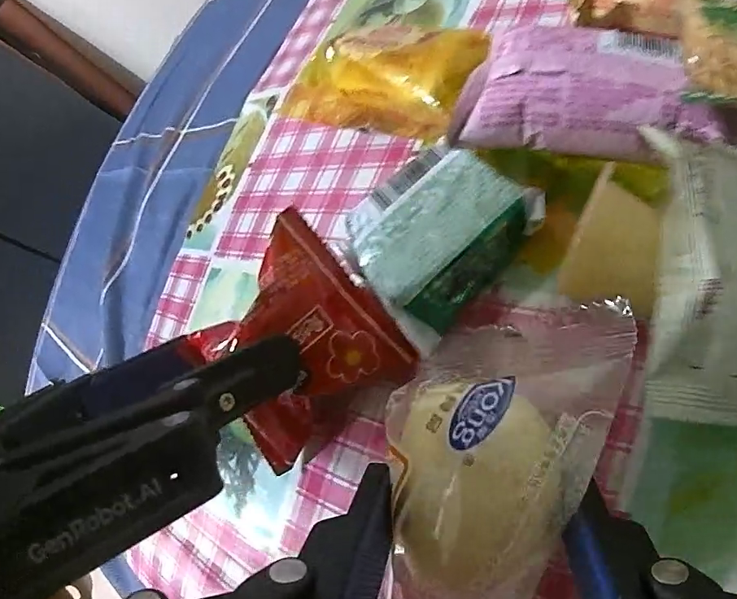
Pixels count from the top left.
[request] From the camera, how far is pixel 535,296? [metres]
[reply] 0.165
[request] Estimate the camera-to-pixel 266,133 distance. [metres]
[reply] 0.309
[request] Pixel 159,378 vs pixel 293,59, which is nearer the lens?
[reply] pixel 159,378
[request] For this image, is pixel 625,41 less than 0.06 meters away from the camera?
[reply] no
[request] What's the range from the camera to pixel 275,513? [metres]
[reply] 0.199
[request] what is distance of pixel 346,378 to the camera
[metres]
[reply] 0.175
